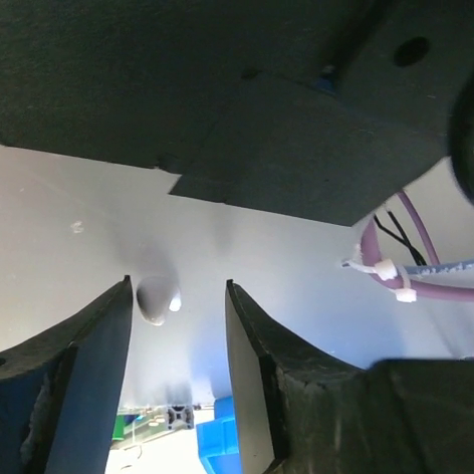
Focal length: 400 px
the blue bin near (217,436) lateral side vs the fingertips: Right
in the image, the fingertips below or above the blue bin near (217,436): Above
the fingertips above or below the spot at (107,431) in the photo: Above
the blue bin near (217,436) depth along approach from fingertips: 20 mm
